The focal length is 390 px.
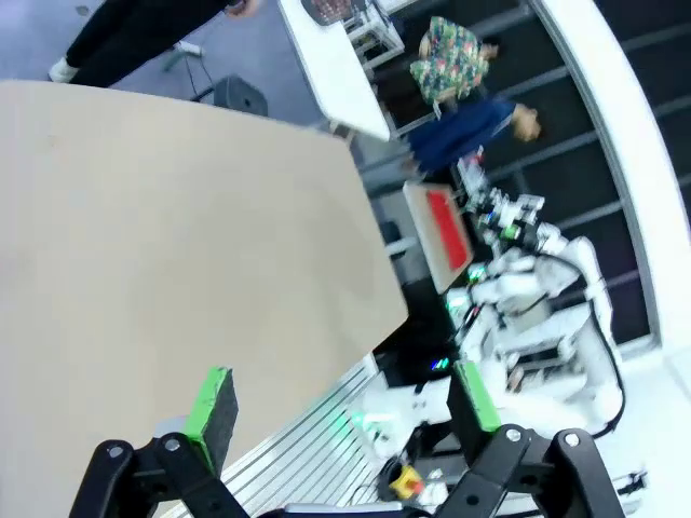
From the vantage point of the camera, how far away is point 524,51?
3.280 metres

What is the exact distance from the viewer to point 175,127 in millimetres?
595

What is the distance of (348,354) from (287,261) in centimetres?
24.9

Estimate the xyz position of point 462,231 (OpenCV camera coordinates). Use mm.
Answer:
(888, -252, 2839)

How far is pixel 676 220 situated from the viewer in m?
2.824

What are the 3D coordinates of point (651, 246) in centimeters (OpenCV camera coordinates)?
(300.9, -18.2, 299.5)

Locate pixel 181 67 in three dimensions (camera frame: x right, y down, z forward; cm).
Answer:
(-94.1, -114.9, 194.4)

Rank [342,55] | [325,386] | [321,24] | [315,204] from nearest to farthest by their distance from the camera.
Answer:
[325,386]
[315,204]
[321,24]
[342,55]

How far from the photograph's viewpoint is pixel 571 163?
338.4cm

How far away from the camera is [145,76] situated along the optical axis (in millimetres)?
1701

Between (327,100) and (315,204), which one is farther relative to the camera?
(327,100)

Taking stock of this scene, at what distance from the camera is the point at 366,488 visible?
975 millimetres

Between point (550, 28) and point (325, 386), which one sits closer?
point (325, 386)

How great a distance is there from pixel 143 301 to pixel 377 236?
0.817 m

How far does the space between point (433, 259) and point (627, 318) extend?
2.994 metres

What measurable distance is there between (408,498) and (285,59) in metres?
3.222

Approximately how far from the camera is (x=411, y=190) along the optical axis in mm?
2011

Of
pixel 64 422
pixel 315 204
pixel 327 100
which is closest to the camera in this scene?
pixel 64 422

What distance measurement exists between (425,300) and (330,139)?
3.851 ft

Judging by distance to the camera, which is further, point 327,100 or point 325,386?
point 327,100

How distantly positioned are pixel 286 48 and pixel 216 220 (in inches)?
121.77

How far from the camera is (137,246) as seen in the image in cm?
47.8

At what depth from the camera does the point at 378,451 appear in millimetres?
1029
